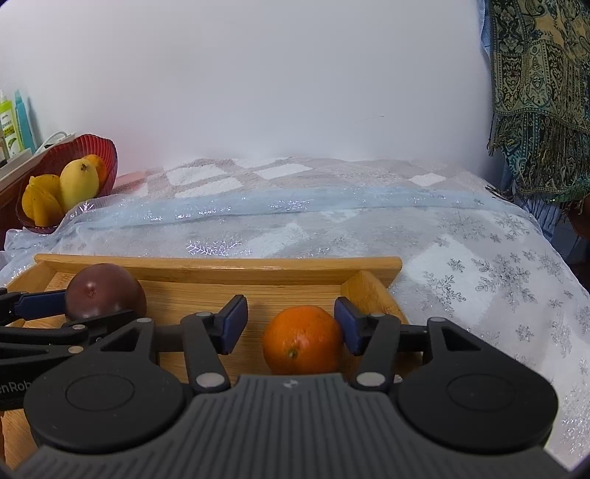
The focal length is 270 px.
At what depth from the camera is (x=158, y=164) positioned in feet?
1.796

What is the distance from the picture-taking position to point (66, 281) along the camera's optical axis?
207 mm

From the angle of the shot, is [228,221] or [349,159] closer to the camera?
[228,221]

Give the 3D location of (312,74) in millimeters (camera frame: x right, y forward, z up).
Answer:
(35, 427, 285)

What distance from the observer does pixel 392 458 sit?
0.033 metres

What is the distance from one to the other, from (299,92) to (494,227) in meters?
0.386

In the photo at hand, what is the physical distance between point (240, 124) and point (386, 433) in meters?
0.530

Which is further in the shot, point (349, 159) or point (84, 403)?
point (349, 159)

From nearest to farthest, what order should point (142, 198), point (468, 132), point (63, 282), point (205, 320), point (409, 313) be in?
1. point (205, 320)
2. point (409, 313)
3. point (63, 282)
4. point (142, 198)
5. point (468, 132)

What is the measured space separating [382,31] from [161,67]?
1.377ft

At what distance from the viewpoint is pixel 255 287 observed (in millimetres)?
194

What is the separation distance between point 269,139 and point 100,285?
432mm

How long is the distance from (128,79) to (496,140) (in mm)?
724

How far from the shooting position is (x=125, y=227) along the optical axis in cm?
29.4

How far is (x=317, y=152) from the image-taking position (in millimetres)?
514

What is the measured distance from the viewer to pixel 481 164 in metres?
0.477

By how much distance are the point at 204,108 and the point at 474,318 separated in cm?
53.5

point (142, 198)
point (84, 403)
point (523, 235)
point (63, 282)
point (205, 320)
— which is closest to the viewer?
point (84, 403)

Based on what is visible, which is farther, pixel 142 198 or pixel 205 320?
pixel 142 198

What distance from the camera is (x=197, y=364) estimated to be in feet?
0.208

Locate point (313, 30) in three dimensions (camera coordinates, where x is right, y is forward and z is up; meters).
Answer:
(0.037, 0.377, 0.354)

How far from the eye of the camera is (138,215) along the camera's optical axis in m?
0.302

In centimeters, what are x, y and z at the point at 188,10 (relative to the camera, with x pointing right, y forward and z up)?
(-19.3, 35.3, 41.8)
